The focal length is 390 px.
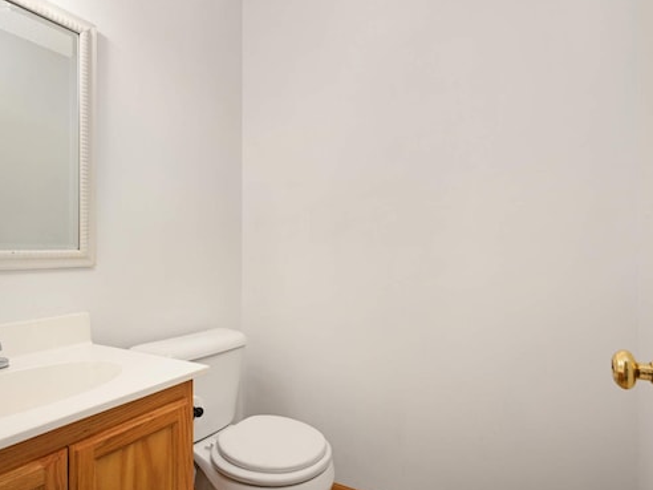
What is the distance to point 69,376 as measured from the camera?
109 cm

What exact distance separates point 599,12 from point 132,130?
5.49ft

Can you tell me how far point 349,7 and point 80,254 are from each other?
58.5 inches

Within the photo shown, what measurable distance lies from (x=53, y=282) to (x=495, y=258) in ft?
4.92

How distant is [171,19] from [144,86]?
351 millimetres

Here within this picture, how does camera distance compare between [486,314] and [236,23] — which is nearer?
[486,314]

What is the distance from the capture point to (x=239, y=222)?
199 centimetres

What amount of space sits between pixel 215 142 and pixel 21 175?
82 centimetres

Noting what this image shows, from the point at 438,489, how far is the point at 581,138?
1.39 metres

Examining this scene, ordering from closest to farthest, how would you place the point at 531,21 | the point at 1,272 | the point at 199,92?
the point at 1,272, the point at 531,21, the point at 199,92

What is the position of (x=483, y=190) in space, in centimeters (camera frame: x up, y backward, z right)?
(20, -144, 59)

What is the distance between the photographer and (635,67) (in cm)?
119

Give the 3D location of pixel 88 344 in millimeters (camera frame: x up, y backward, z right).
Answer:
(-327, -1286, -780)

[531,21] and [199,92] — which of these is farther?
[199,92]

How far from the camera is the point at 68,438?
77cm

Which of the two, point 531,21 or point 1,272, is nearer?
point 1,272

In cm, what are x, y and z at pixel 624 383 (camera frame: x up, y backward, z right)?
(-18, -50, 39)

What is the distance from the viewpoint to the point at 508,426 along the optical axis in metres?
1.38

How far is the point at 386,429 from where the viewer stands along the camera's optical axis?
162 cm

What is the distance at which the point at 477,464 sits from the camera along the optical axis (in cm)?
144

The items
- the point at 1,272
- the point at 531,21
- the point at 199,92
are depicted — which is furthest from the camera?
the point at 199,92

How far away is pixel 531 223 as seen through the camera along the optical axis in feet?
4.45

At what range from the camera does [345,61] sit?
1736 mm
